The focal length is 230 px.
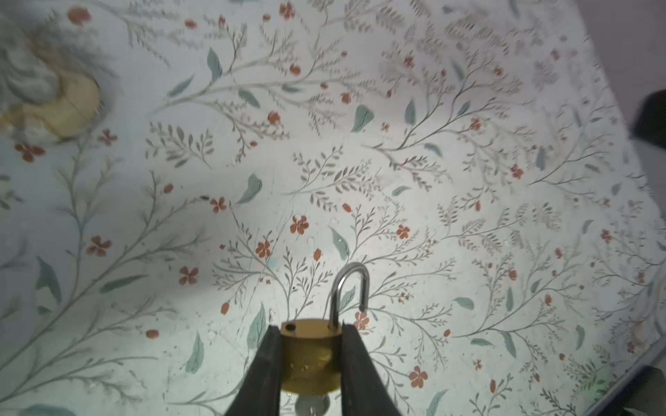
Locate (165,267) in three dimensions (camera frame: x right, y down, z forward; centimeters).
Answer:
(-11.0, 4.3, 17.4)

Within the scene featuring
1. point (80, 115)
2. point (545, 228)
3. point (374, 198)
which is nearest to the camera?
point (80, 115)

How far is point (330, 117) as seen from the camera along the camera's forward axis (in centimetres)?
22.9

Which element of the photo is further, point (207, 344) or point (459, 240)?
point (459, 240)

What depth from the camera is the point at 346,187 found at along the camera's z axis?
22.2cm

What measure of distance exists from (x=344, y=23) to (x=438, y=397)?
1.188 ft

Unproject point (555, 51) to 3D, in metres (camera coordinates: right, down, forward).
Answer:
(0.359, -0.214, 0.343)

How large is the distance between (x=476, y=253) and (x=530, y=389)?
141mm

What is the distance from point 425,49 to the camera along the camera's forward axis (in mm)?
276

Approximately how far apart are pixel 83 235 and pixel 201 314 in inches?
3.81

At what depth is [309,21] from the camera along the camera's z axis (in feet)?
0.787

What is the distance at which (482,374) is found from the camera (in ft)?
0.756

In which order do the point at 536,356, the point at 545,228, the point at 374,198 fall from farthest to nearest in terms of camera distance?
the point at 545,228 → the point at 536,356 → the point at 374,198

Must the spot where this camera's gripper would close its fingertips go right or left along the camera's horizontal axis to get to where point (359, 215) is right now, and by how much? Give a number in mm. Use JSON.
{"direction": "right", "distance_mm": 44}

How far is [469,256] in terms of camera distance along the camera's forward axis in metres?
0.248

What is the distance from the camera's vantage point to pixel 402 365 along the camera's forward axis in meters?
0.210

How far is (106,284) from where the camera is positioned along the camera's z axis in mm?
163

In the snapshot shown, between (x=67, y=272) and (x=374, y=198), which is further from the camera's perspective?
(x=374, y=198)

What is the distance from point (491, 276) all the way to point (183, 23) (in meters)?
0.382

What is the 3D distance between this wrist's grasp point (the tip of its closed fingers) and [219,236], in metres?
0.122

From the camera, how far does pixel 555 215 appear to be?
0.954ft

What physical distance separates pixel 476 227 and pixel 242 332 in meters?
0.255

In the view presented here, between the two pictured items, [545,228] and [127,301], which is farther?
[545,228]

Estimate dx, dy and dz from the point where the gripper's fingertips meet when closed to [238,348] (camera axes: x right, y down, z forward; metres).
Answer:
(-0.056, 0.051, 0.084)

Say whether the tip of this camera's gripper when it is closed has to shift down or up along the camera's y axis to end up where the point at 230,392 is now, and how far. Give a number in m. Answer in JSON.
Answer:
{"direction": "down", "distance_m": 0.079}

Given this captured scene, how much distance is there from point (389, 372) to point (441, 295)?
0.280 feet

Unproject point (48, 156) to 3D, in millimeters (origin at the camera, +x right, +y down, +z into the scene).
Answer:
(-188, -33, 165)
